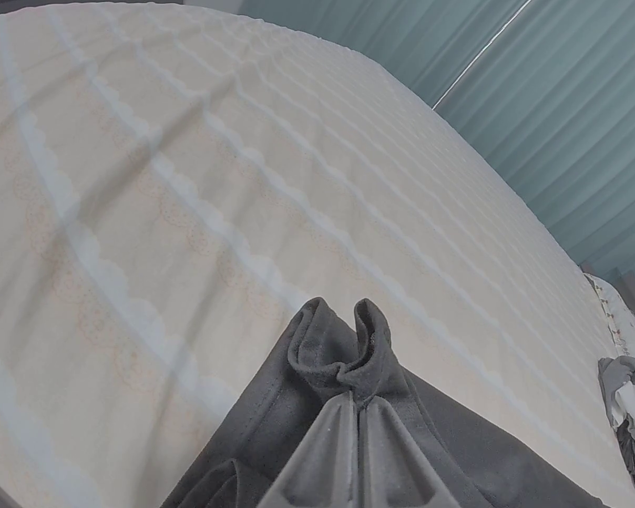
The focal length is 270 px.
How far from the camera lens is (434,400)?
0.168 m

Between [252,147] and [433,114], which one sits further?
[433,114]

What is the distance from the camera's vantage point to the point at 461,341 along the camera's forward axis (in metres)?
0.230

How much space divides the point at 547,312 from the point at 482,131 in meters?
1.263

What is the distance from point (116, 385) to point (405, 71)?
5.745 ft

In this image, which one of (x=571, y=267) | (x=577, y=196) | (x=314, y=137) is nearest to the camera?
(x=314, y=137)

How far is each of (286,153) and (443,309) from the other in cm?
22.1

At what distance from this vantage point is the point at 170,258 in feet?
0.501

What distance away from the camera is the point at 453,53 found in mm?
1148

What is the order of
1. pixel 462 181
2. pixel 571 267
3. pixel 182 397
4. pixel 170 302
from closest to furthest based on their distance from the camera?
pixel 182 397 < pixel 170 302 < pixel 462 181 < pixel 571 267

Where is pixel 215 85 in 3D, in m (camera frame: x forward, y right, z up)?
(0.271, -0.117, 0.186)

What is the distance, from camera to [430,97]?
1.330 m

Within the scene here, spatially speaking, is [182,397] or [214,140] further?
[214,140]

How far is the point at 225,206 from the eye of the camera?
0.194 m

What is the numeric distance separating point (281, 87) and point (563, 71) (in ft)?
5.009

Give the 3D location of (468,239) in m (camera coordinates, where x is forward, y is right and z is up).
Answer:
(0.376, 0.228, 0.024)

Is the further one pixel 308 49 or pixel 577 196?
pixel 577 196

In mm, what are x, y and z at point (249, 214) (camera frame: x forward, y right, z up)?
(202, -51, 29)

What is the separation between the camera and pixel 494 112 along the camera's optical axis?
1.178m

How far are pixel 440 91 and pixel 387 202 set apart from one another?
1415 millimetres

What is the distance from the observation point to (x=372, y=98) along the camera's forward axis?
1.945 ft

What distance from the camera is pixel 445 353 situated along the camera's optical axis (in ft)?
0.690

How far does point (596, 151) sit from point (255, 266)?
5.819ft
